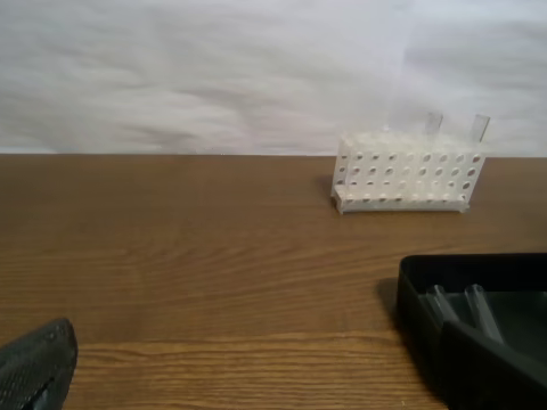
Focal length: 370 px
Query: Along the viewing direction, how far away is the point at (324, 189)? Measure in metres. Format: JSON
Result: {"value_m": 0.548}
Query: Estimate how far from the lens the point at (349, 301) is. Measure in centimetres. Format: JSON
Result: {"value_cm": 35.3}
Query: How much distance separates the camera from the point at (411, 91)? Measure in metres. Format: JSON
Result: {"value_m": 0.617}
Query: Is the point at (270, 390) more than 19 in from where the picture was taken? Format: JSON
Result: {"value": false}
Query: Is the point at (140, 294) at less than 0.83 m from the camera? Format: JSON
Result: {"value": true}
